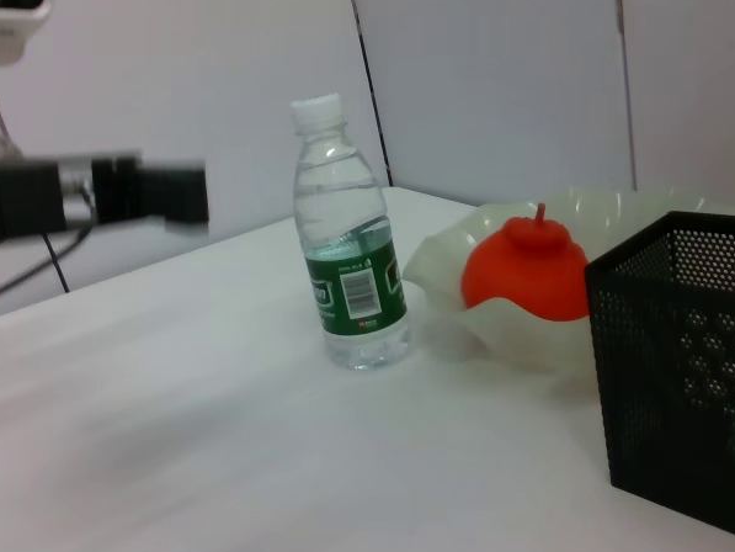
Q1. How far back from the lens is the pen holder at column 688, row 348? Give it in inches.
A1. 11.2 in.

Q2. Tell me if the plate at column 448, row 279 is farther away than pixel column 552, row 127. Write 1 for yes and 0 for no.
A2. 0

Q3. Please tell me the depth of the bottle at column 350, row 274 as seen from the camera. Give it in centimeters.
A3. 47.1 cm.

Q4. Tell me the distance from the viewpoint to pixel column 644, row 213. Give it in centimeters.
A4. 55.0 cm.

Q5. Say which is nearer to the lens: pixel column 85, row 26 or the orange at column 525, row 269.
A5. The orange at column 525, row 269.

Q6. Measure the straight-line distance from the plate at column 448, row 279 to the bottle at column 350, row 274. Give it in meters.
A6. 0.090 m.

